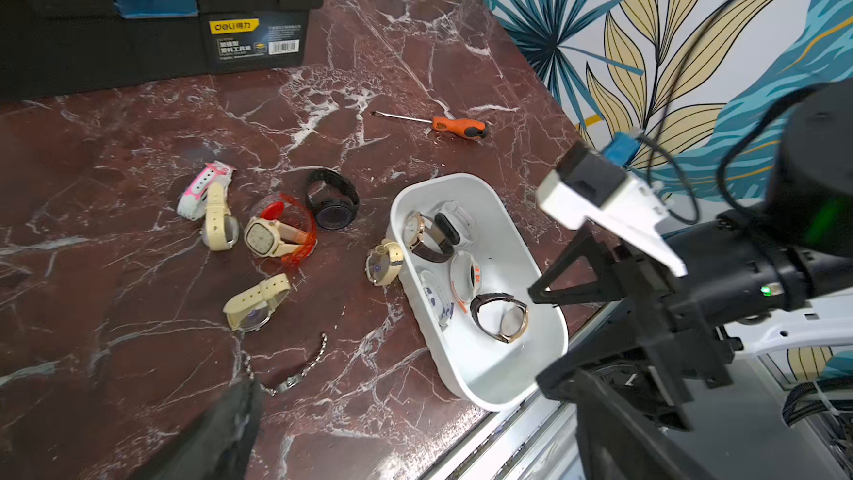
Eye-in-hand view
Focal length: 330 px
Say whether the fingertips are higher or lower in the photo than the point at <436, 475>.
Higher.
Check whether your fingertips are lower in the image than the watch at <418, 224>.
Yes.
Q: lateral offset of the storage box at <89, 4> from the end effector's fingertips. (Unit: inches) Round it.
Left 12 in.
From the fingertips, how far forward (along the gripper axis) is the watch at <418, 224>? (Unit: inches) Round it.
About 11 in.
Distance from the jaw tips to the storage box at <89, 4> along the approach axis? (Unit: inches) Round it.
About 11 in.
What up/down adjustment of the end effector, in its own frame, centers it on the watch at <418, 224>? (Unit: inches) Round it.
Down 4 in.
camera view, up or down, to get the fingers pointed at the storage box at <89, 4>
Up.
